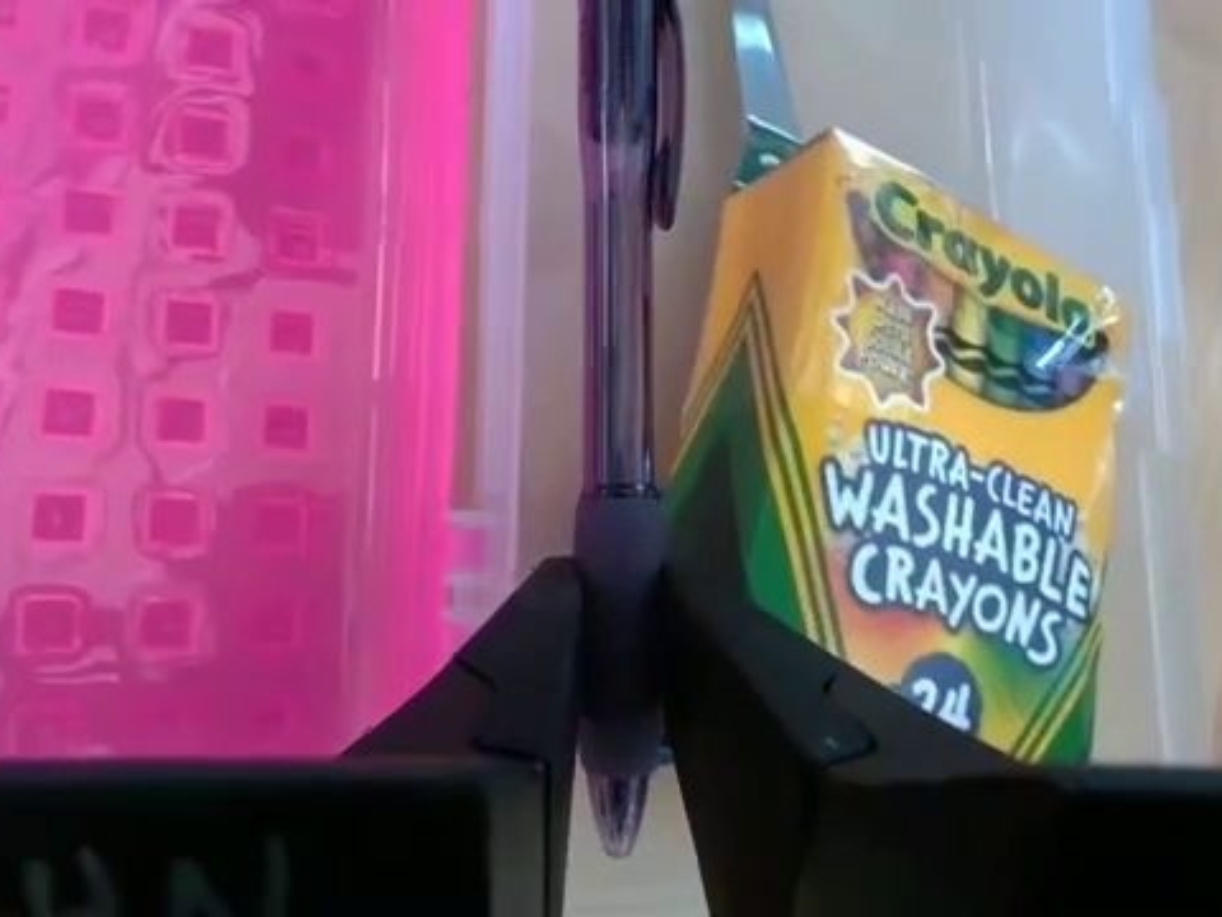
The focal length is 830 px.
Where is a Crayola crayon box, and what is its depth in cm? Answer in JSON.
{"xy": [894, 462], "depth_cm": 12.3}
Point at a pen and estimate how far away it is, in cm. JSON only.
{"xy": [627, 187], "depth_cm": 10.9}
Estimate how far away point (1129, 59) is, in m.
0.213
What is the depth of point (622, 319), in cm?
10.7
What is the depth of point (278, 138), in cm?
15.2
